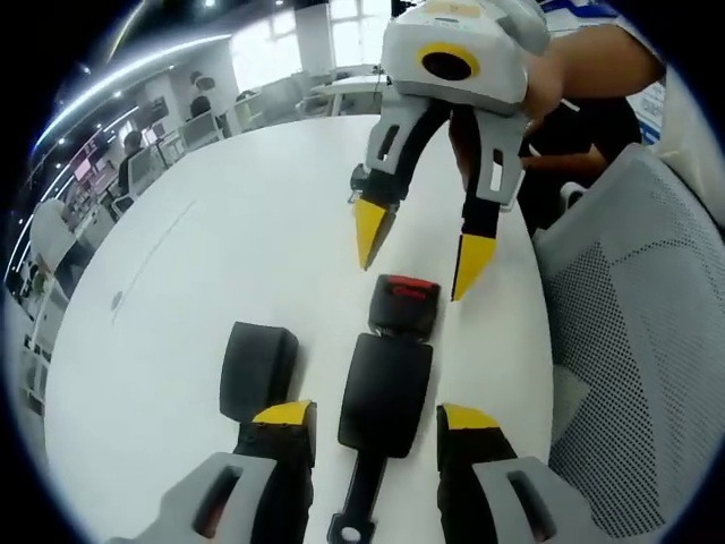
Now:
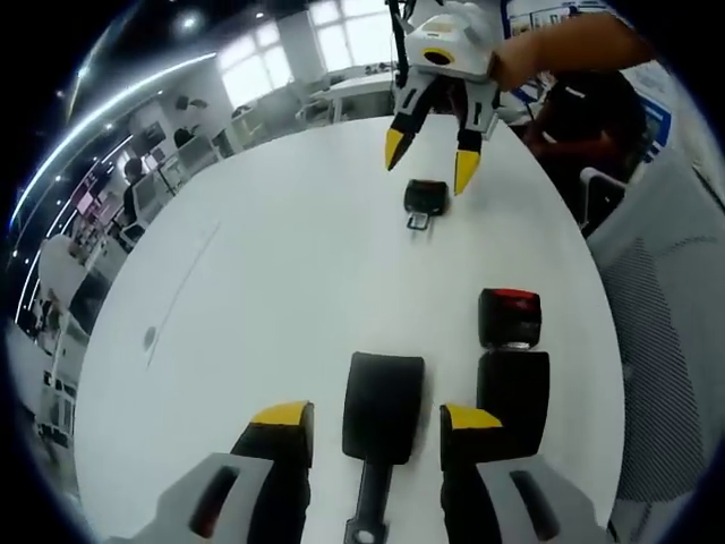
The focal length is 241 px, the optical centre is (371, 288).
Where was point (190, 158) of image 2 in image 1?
[193, 134]
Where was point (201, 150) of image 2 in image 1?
[205, 128]
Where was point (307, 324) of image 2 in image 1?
[231, 293]
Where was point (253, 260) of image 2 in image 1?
[208, 236]
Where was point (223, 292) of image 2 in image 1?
[179, 262]
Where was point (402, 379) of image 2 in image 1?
[278, 343]
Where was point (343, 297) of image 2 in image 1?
[265, 272]
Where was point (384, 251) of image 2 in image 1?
[311, 235]
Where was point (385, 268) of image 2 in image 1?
[306, 249]
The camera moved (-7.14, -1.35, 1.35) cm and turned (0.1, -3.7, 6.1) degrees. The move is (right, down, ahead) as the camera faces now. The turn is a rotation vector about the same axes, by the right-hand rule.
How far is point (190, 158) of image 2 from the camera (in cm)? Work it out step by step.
Same point in image 1: (193, 134)
Lens distortion: too large to triangulate
Depth by eye ≈ 206.6 cm
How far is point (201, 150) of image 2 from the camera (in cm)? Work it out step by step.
Same point in image 1: (205, 128)
Lens distortion: too large to triangulate
Depth by eye ≈ 213.0 cm
